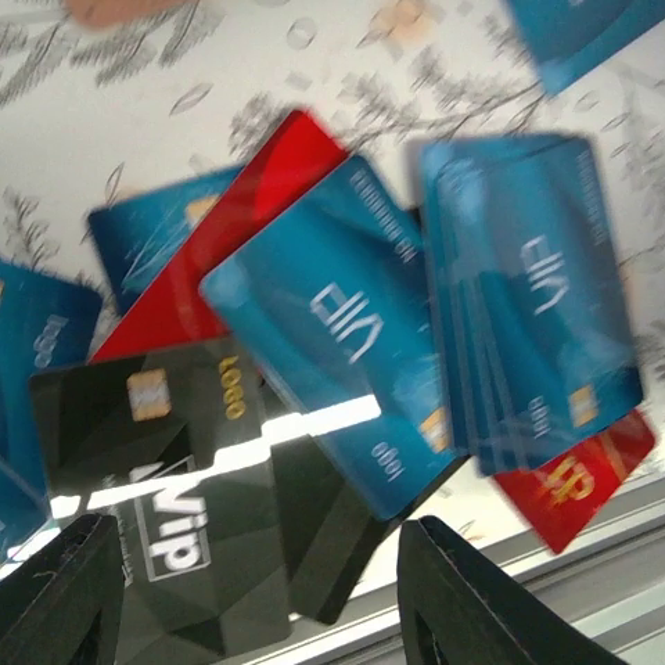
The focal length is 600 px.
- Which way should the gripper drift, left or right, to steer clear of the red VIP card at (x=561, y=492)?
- Left.
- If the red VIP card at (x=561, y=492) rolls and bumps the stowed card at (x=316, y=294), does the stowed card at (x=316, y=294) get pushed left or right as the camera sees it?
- Left.
